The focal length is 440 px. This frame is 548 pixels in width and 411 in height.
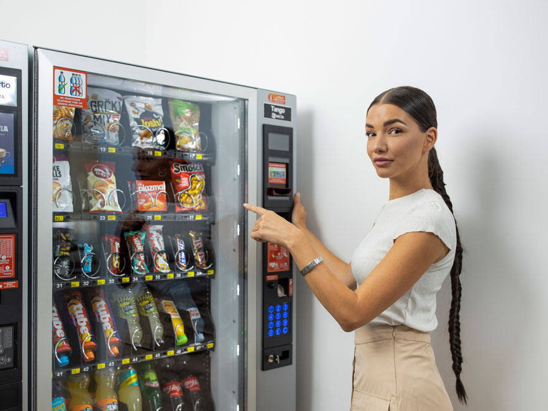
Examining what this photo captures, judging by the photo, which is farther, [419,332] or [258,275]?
[258,275]

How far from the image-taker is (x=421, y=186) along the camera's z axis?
1421 millimetres

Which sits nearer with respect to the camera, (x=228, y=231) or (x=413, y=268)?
(x=413, y=268)

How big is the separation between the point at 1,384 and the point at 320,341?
1403mm

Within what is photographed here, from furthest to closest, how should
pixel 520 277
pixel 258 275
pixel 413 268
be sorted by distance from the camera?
pixel 258 275 > pixel 520 277 > pixel 413 268

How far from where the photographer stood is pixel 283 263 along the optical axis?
80.1 inches

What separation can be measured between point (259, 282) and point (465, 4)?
1.38 metres

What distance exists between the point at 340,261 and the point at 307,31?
1238mm

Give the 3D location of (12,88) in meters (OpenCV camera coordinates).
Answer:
(-0.86, -0.38, 1.42)

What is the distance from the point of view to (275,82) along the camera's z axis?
98.7 inches

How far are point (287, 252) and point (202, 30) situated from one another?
1.87 metres

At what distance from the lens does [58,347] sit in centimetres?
166

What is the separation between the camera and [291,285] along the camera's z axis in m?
2.07

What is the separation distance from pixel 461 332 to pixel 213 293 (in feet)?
3.64

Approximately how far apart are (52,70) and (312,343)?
5.67ft

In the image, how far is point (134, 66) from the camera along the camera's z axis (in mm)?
1660

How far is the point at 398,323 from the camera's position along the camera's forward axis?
135cm

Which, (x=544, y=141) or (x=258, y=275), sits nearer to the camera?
(x=544, y=141)

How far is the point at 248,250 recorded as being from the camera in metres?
1.96

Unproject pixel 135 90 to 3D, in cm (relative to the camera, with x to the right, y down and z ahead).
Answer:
(-58, -49, 183)

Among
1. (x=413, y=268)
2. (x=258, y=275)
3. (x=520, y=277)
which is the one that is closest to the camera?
(x=413, y=268)

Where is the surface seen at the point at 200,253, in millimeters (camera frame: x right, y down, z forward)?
(-347, 225, 2051)

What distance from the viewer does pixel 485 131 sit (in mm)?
1569
